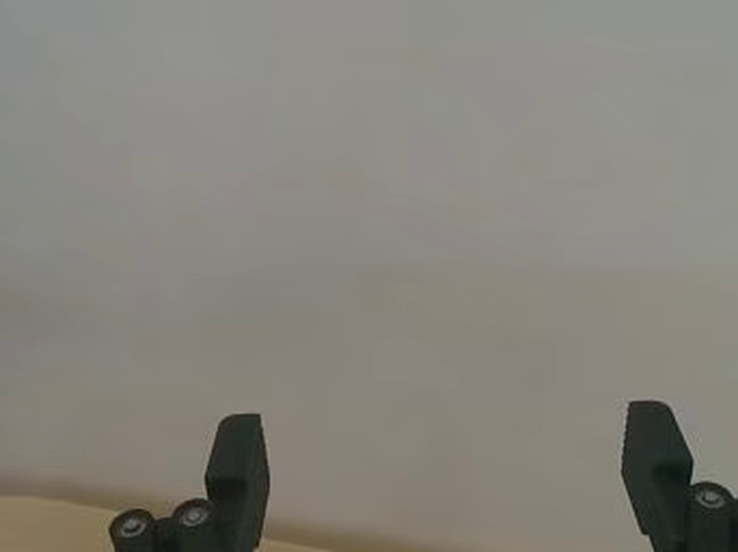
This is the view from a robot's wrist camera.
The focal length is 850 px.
What's the range from the camera to the point at (477,266) in centimeters? Reply in plain English.
Answer:
The point at (477,266) sits about 24.1 cm away.
Along the viewing direction, how far away is the point at (419,471) in centimeters? Reply in plain English.
Answer:
29.7 cm, roughly.
Find the depth of the point at (454,229). I need it in centimeters. Reply in plain English.
Answer:
I'd say 23.4 cm.
Report the point-to-point distance between the point at (477,266) and the point at (214,78). I need it in centimeters. Reply in plain English.
Answer:
Somewhere around 8.8 cm.
Say which is nearer to the lens: the point at (393,501) or the point at (721,421). Reply in plain English.
Answer:
Should be the point at (721,421).
How far apart are the point at (454,229) and the point at (393,501) in real space, point to point in centimeters? Reply in plain English.
Answer:
About 12.1 cm.
How much further from the lens than the point at (214,78) is the point at (346,378) in centimeters? Reply in plain English.
Answer:
The gap is 5.8 cm.
